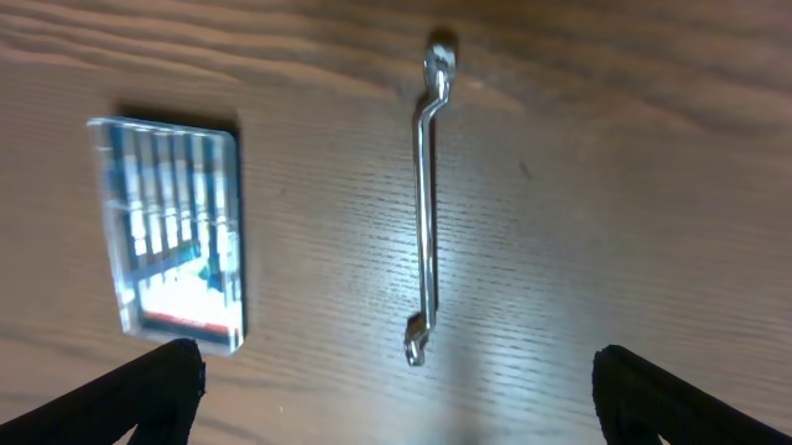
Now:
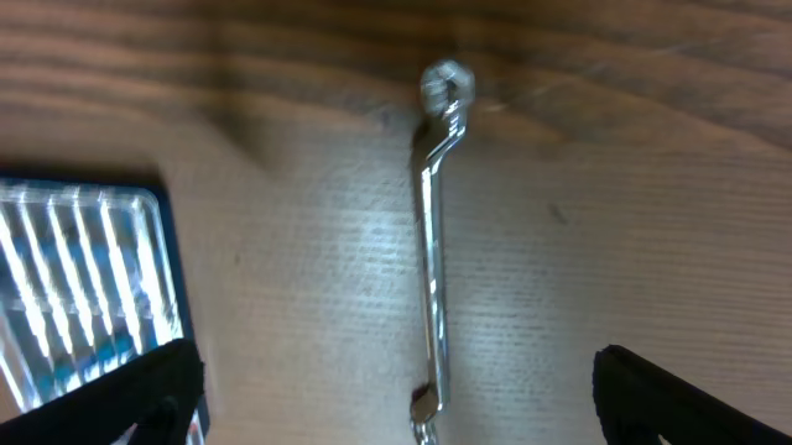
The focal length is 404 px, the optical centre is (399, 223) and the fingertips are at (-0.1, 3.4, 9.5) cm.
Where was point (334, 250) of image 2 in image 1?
[355, 189]
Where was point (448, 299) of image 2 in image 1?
[438, 237]
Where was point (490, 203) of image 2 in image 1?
[473, 158]
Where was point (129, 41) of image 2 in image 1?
[229, 25]
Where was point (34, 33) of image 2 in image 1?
[168, 17]
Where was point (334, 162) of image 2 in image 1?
[360, 120]
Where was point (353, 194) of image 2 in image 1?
[371, 146]
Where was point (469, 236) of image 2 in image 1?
[456, 184]
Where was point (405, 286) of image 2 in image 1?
[406, 223]
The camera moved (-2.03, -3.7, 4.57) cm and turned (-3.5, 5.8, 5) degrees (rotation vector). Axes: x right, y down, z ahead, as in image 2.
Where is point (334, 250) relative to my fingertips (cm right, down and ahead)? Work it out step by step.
Match in image 1: (355, 189)
Lens distortion: small
Corrected for the turn = (355, 189) rotated by (3.5, -5.8, -5) degrees = (309, 169)
Parallax in y = 169 - 250 = -81 px
Pixels from centre = 169 - 223 = -54 px
Depth = (focal length * move down - pixels from centre * move ahead) / parallax = (404 * (-3.7) - (-54) * 4.57) / (-81) = (-1494.8 - (-246.78)) / (-81) = -1248.02 / (-81) = 15.4 cm
Right of the camera = (x - centre x) * depth / focal length = (334 - 399) * 15.4 / 404 = -2.5 cm
Down from the camera = (y - centre y) * depth / focal length = (250 - 223) * 15.4 / 404 = 1.0 cm
From the fingertips = (right, down, depth) - fingertips = (-2.5, 1.0, 15.4) - (-0.1, 3.4, 9.5) = (-2.4, -2.4, 5.9) cm
If I closed now, would that point be between the fingertips? no
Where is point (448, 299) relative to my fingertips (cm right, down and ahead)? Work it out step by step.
Match in image 1: (438, 237)
Lens distortion: small
Corrected for the turn = (438, 237) rotated by (3.5, -5.8, -5) degrees = (397, 211)
Parallax in y = 211 - 299 = -88 px
Pixels from centre = 211 - 223 = -12 px
Depth = (focal length * move down - pixels from centre * move ahead) / parallax = (404 * (-3.7) - (-12) * 4.57) / (-88) = (-1494.8 - (-54.84)) / (-88) = -1439.96 / (-88) = 16.4 cm
Right of the camera = (x - centre x) * depth / focal length = (448 - 399) * 16.4 / 404 = 2.0 cm
Down from the camera = (y - centre y) * depth / focal length = (299 - 223) * 16.4 / 404 = 3.1 cm
From the fingertips = (right, down, depth) - fingertips = (2.0, 3.1, 16.4) - (-0.1, 3.4, 9.5) = (2.1, -0.3, 6.9) cm
If I closed now, would that point be between the fingertips? no
